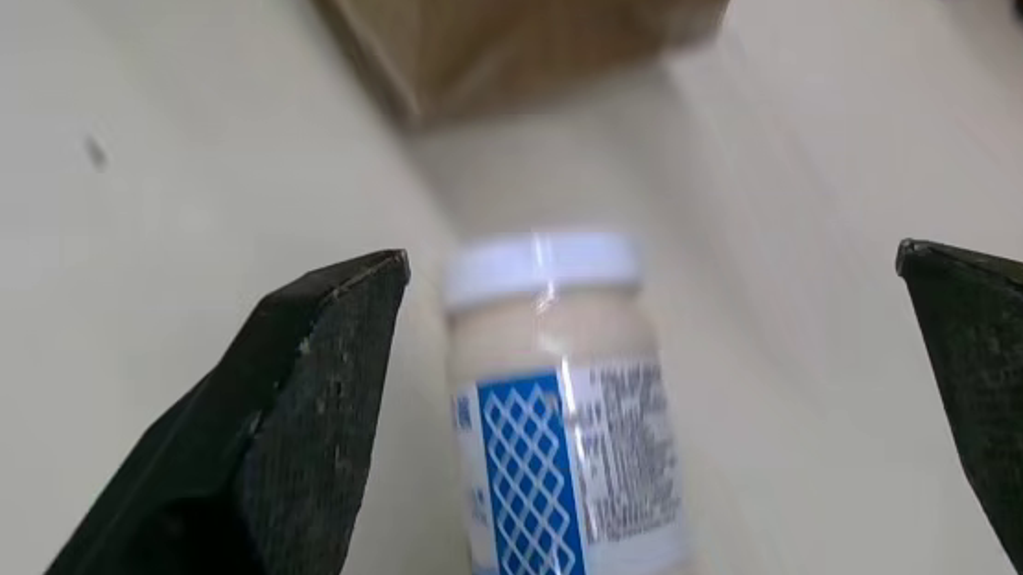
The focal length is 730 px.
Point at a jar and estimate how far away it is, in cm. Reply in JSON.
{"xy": [563, 428], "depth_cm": 13.4}
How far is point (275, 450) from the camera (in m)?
0.063
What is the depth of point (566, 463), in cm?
13.3
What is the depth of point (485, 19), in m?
0.180
